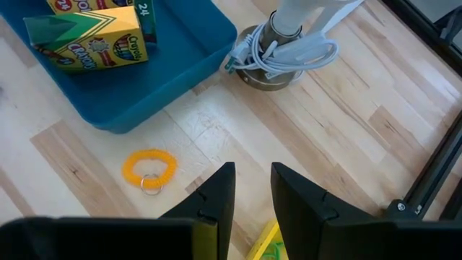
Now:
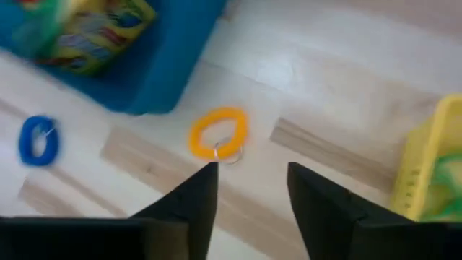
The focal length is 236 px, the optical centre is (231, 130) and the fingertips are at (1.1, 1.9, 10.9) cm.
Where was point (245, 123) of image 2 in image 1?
[174, 169]
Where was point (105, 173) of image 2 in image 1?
[26, 157]
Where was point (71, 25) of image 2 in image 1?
[84, 40]
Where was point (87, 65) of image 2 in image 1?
[71, 65]
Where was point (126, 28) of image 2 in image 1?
[120, 58]
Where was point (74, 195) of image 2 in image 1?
out of view
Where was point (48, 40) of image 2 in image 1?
[59, 41]
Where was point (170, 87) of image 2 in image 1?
[134, 119]
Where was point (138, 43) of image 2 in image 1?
[120, 70]
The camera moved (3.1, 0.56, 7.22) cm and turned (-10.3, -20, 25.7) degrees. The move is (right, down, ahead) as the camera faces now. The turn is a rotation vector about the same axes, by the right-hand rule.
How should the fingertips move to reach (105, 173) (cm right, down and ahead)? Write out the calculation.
In image 1: (26, 157)
Lens distortion: small
Corrected for the turn = (26, 157) rotated by (10.3, 20, -25.7) degrees = (157, 167)
Parallax in x = 157 - 105 = 52 px
Pixels from centre = 157 - 231 = -74 px
Depth = (focal length * move right - pixels from centre * move ahead) / parallax = (236 * 3.1 - (-74) * 7.22) / 52 = (731.6 - (-534.28)) / 52 = 1265.88 / 52 = 24.3 cm
Right of the camera ≈ -13.1 cm
Down from the camera ≈ 4.5 cm
From the fingertips = (right, down, depth) - fingertips = (-13.1, 4.5, 24.3) - (1.1, 1.9, 10.9) = (-14.2, 2.6, 13.4) cm
Between the fingers? no
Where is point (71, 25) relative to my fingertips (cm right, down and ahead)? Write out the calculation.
In image 1: (84, 40)
Lens distortion: small
Corrected for the turn = (84, 40) rotated by (10.3, 20, -25.7) degrees = (145, 58)
Parallax in x = 145 - 71 = 74 px
Pixels from centre = 145 - 231 = -86 px
Depth = (focal length * move right - pixels from centre * move ahead) / parallax = (236 * 3.1 - (-86) * 7.22) / 74 = (731.6 - (-620.92)) / 74 = 1352.52 / 74 = 18.3 cm
Right of the camera ≈ -12.6 cm
Down from the camera ≈ -8.2 cm
From the fingertips = (right, down, depth) - fingertips = (-12.6, -8.2, 18.3) - (1.1, 1.9, 10.9) = (-13.7, -10.1, 7.4) cm
Between the fingers? no
